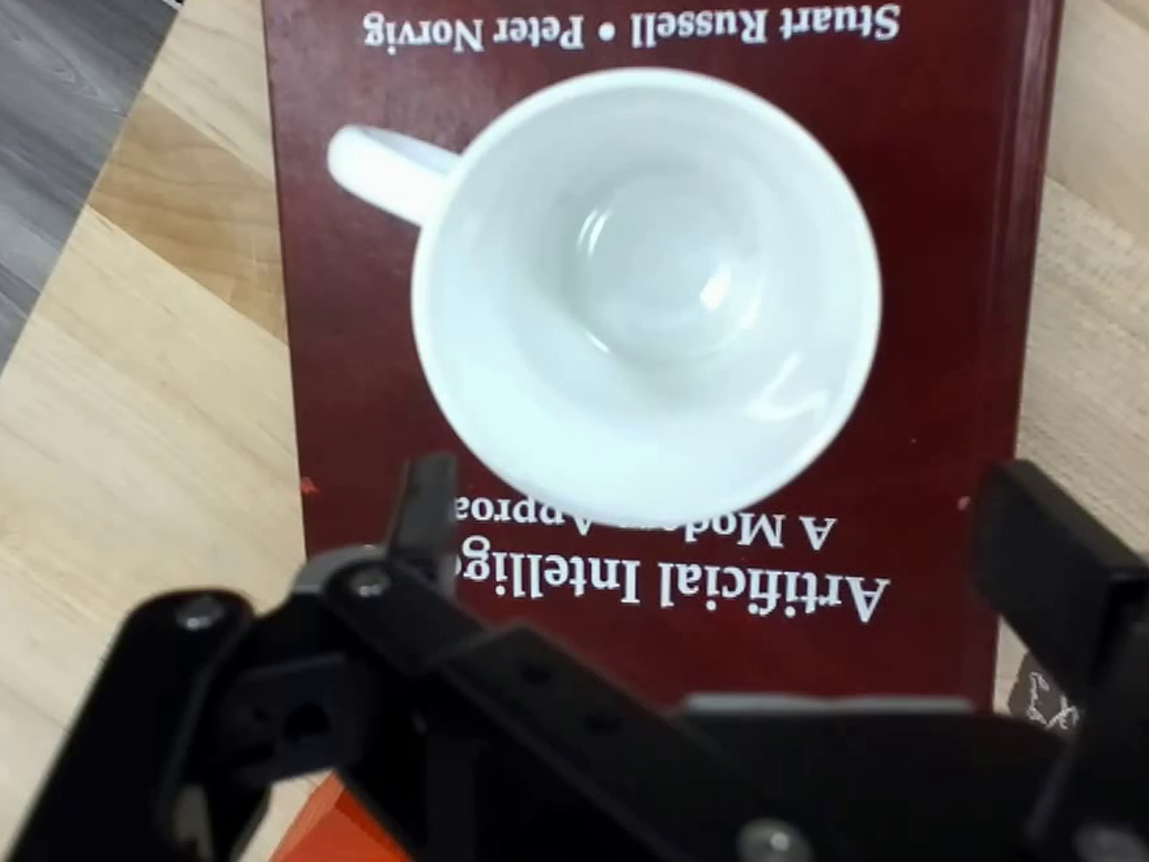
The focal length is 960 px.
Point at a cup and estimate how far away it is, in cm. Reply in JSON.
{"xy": [645, 277], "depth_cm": 24.7}
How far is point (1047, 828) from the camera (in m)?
0.072
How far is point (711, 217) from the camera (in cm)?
23.8
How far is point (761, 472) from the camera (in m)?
0.169
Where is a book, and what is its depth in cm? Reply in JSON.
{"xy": [877, 22], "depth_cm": 22.8}
